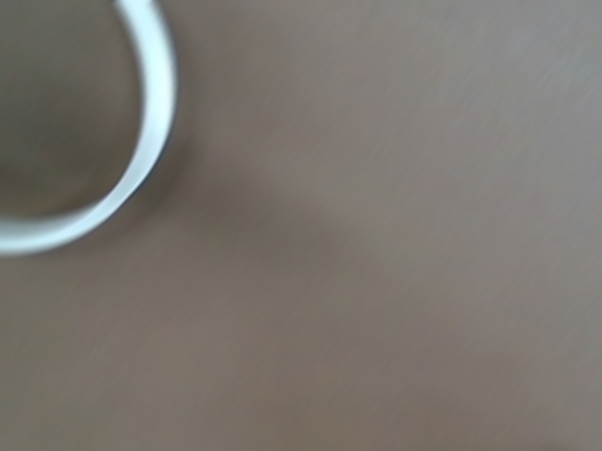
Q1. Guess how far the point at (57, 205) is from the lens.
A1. 14.1 in

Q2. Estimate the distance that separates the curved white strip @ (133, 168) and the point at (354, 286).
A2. 4.9 in

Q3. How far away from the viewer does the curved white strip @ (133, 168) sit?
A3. 13.4 in

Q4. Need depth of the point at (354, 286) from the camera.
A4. 14.6 in

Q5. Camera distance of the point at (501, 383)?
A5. 15.2 in

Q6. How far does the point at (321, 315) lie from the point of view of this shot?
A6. 14.8 in

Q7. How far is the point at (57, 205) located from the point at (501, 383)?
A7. 9.9 in

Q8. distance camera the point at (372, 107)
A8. 13.4 in

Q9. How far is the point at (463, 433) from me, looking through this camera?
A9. 15.6 in

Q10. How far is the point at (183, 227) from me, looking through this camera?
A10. 14.2 in

